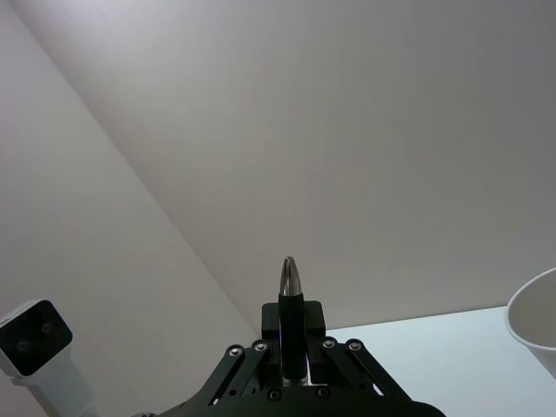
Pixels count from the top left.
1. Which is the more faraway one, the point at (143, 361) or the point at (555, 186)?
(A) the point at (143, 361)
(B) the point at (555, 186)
A
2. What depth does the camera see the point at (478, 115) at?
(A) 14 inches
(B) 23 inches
A
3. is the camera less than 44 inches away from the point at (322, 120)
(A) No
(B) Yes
B
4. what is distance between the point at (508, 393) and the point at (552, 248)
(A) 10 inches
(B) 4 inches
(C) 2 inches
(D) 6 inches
D
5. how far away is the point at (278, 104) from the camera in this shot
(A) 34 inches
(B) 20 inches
B
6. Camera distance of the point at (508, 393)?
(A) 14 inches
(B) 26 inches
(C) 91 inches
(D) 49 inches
A
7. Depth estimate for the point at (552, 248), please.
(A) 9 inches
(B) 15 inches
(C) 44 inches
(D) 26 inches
B
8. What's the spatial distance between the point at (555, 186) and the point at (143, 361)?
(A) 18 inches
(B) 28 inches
B
